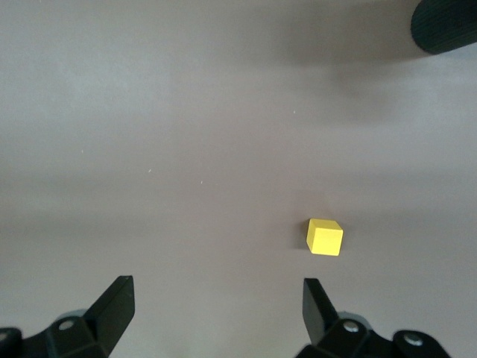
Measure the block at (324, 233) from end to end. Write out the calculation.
True size ≈ 6.4 cm
Endpoints: (322, 254), (327, 219)
Size in the image = √((327 − 322)² + (254 − 219)²) = 35 px
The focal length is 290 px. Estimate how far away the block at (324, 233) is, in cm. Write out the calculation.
Distance from the camera = focal length × true size / size in the image = 290 × 6.4 / 35 = 53.0 cm
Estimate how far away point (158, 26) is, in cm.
48.2
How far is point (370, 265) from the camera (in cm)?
56.6
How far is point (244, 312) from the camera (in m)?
0.601
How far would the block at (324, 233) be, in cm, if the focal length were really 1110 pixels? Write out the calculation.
Distance from the camera = focal length × true size / size in the image = 1110 × 6.4 / 35 = 203.0 cm
